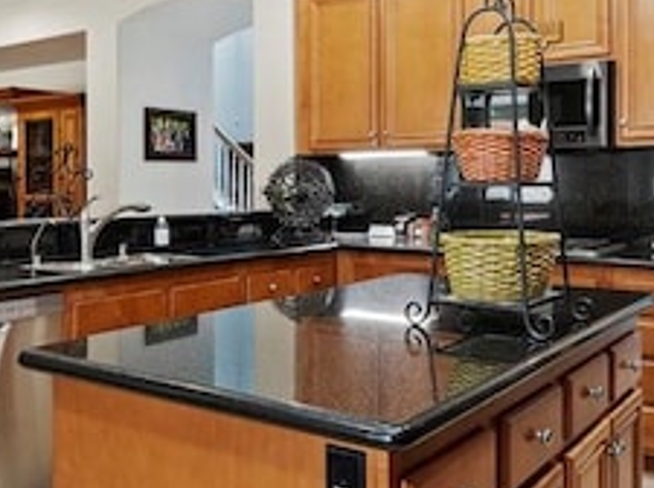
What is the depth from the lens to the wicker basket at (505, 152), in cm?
165.5
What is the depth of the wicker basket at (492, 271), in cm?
169.3
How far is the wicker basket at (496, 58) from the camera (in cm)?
174.4
